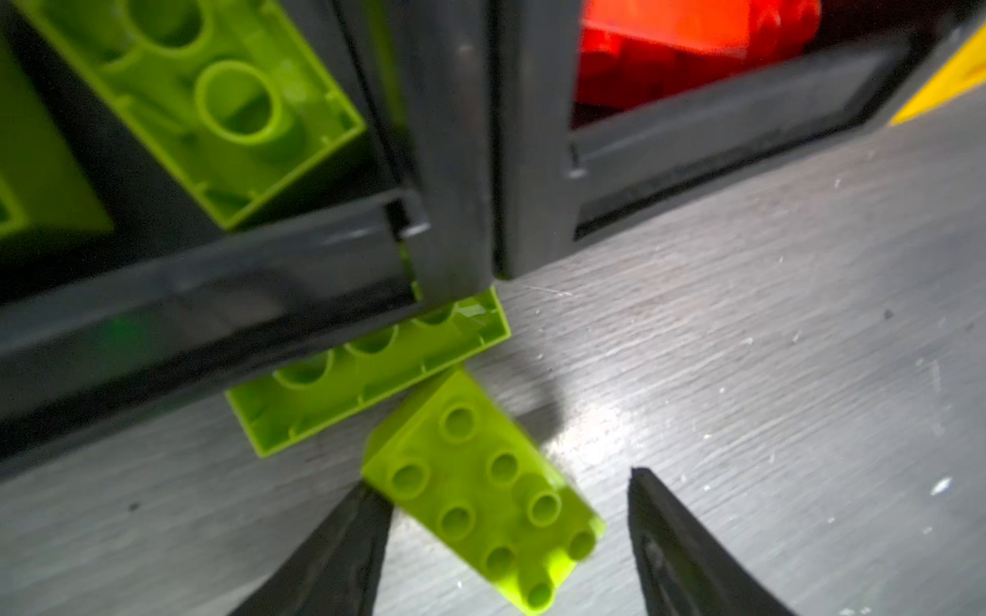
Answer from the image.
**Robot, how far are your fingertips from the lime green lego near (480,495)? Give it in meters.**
0.013 m

